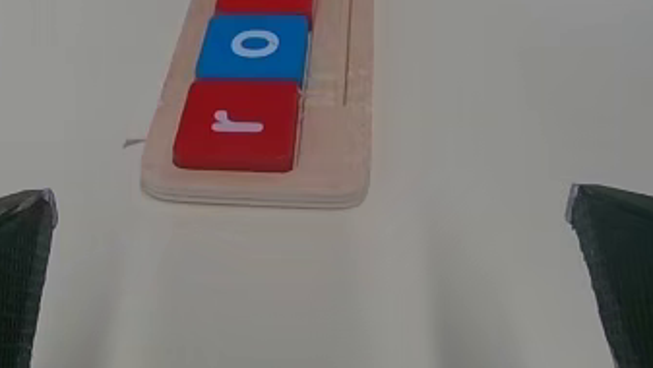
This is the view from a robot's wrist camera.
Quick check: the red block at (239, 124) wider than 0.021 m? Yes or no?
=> yes
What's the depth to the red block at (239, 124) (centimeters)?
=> 20.3
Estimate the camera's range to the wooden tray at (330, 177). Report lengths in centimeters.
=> 19.3
